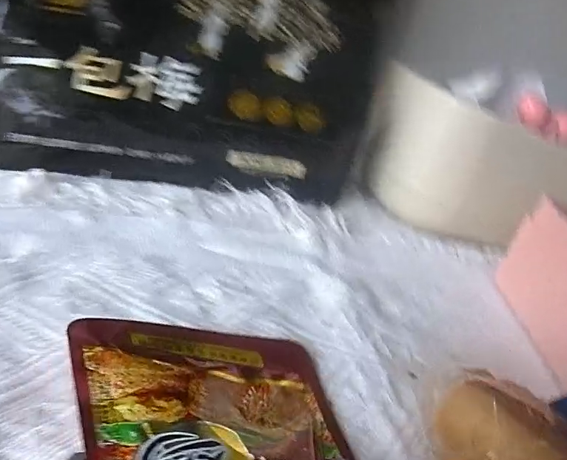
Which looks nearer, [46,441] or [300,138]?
[46,441]

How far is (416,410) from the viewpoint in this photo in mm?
209

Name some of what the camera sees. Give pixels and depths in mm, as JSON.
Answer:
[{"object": "white cloth", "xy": [0, 322], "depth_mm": 182}, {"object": "red foil snack packet", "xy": [207, 440], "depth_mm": 136}]

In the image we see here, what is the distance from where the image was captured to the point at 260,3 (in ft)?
0.995

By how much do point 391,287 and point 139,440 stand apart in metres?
0.188

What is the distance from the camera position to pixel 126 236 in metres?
0.256

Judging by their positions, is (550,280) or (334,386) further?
(550,280)

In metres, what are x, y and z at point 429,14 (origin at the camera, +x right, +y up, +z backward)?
(0.294, 0.433, -1.012)

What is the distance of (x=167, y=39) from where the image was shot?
0.967ft

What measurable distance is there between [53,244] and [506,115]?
291mm

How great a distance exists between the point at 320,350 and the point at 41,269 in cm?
12.2

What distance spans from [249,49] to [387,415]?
0.214 metres

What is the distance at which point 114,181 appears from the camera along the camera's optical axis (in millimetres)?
300

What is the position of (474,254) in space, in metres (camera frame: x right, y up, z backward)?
(0.133, -0.013, -0.370)

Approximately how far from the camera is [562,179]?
35.7 cm

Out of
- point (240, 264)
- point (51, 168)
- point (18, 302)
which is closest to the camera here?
point (18, 302)

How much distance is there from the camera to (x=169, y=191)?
30.4cm

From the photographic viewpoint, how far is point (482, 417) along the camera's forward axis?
0.175 metres
